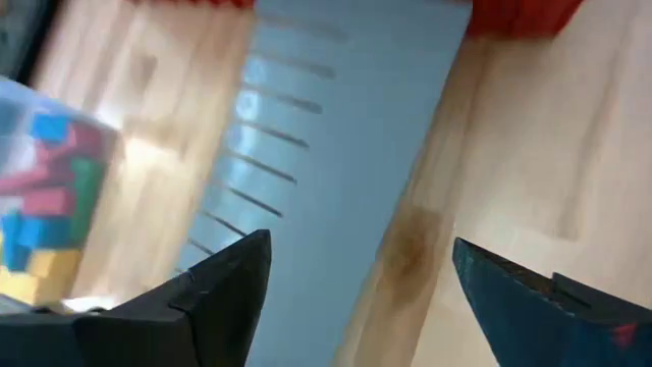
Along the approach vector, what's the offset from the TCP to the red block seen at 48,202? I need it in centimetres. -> Around 21.8 centimetres
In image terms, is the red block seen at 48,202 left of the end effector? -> Yes
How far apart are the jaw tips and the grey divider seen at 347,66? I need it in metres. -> Around 0.218 metres
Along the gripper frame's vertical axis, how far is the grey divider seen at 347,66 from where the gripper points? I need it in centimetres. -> Up 5.5 centimetres
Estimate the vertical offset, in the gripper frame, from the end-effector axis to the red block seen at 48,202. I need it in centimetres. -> Down 7.7 centimetres
